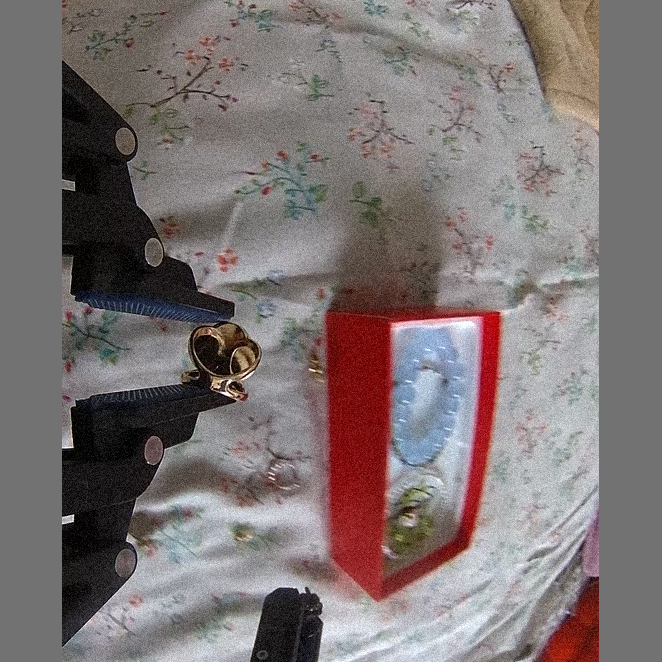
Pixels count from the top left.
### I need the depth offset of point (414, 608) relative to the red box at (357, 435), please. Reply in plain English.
Roughly 9.1 cm farther from the camera.

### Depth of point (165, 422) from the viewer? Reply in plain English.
That's 8.1 cm.

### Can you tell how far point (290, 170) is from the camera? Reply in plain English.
Depth: 18.2 cm.

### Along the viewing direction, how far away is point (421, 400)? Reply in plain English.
Roughly 20.5 cm from the viewpoint.

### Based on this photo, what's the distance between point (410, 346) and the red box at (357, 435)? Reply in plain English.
That's roughly 5.5 cm.

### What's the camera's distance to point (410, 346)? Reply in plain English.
19.0 cm, roughly.

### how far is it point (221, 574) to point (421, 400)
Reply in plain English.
I'd say 17.0 cm.

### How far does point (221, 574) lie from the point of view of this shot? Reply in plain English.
Approximately 18.5 cm.

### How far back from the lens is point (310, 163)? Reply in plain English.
It's roughly 18.7 cm from the lens.

